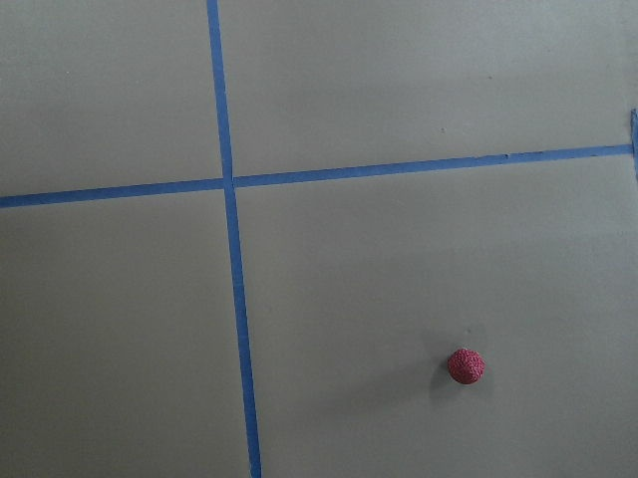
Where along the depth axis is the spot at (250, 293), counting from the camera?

41.6 cm

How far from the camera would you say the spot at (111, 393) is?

40.0 cm

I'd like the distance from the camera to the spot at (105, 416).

39.8 cm

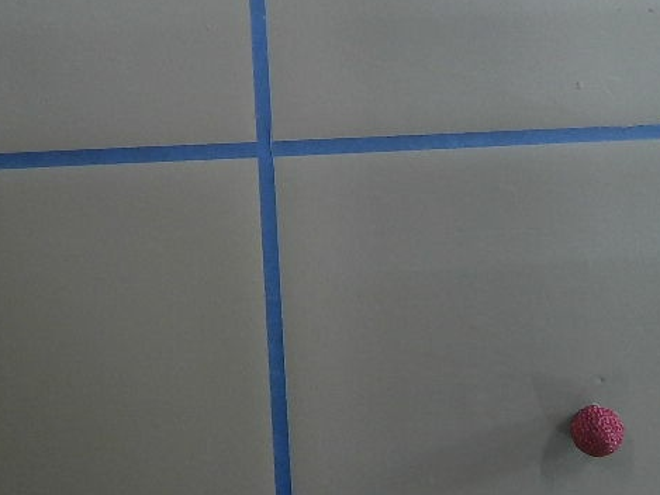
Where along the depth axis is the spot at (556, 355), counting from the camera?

41.6 cm

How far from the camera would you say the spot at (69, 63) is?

40.4 cm

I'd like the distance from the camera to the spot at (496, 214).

41.6 cm

